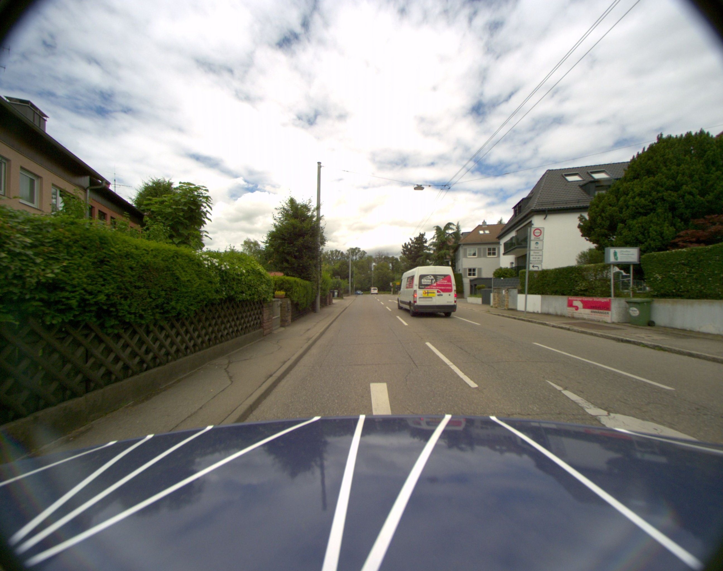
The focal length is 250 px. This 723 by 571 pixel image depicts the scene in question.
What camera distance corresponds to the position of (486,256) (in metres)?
36.5

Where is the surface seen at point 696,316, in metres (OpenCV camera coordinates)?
(9.82, 0.81, 7.46)

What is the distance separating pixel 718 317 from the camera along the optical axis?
7.01 m

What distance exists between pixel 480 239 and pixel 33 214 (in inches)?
1574

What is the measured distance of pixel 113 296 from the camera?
2.77 meters

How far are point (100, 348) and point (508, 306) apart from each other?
17.9 m

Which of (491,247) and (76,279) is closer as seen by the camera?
(76,279)

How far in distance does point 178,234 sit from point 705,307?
60.3ft

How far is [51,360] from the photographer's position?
2.42 meters

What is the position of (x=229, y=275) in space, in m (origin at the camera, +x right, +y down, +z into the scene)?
(-2.65, -0.26, 5.03)

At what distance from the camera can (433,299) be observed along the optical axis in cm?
1100

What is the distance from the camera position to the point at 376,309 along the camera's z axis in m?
16.7

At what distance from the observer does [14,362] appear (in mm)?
2181

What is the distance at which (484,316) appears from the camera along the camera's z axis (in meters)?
11.8

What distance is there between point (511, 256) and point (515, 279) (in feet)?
33.0

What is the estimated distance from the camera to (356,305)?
74.5 feet

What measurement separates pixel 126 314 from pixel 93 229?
22.6 ft

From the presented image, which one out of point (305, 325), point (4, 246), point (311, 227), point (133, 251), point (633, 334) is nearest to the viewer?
point (4, 246)

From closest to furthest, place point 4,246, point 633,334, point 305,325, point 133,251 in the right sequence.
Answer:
point 4,246
point 133,251
point 633,334
point 305,325

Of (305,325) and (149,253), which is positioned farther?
(305,325)

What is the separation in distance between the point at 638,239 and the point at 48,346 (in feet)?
50.8

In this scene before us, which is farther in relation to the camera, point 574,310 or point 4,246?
point 574,310

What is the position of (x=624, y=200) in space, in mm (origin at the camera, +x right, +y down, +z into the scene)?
(10448, -3486, 10124)
